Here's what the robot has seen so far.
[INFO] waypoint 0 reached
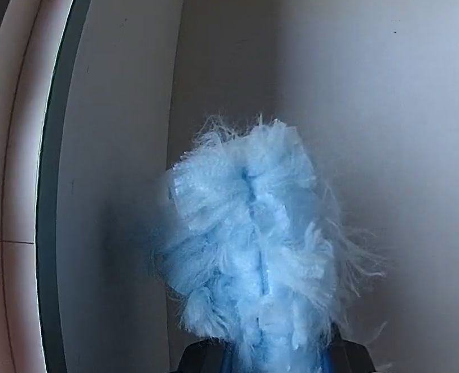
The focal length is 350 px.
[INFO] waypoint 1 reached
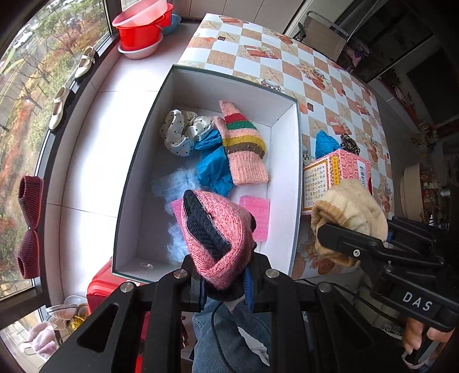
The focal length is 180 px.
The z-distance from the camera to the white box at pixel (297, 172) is 21.9 cm.
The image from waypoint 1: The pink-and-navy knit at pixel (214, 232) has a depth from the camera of 8.5 cm.
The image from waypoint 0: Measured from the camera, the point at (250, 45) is 17.0 cm away.
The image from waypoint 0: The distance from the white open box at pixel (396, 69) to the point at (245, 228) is 13.0 cm.
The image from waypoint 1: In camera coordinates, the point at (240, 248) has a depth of 7.8 cm.
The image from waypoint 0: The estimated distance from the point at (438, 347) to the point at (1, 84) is 103.2 cm.
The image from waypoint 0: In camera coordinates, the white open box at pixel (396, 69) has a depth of 15.9 cm.
